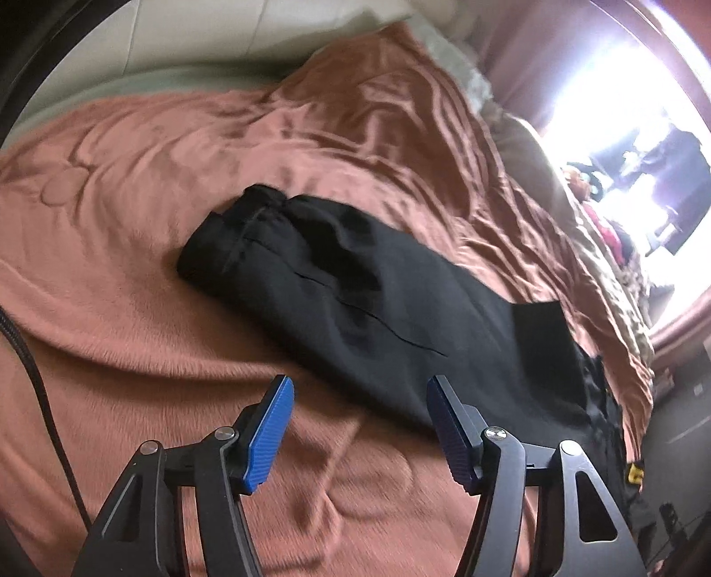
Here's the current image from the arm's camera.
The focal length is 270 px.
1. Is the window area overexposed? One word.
Yes
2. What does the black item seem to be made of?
It seems to be made of fabric.
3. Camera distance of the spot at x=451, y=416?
8.1 centimetres
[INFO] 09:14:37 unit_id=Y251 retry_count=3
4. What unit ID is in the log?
The unit ID in the log is Y251.
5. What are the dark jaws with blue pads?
Gripper fingers
